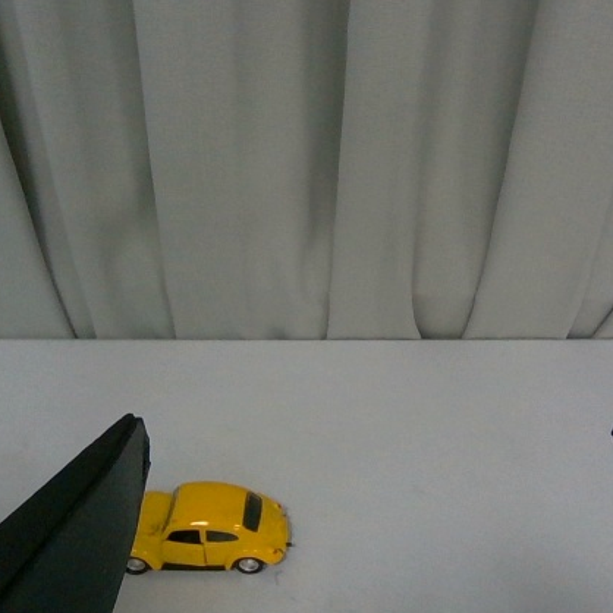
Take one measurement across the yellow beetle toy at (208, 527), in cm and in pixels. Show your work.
Physical size ≈ 4.9 cm
Edge pixels: (208, 483), (208, 568)
Size in the image = 568 - 483 = 85 px
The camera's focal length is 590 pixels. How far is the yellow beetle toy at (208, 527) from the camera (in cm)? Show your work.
Depth = focal length * physical size / size in the image = 590 * 4.9 / 85 = 34.0 cm
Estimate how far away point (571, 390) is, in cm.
51.6
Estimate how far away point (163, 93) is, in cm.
42.5
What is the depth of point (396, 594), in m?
0.356
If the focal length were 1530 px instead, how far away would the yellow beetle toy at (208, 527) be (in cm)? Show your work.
Depth = focal length * physical size / size in the image = 1530 * 4.9 / 85 = 88.2 cm
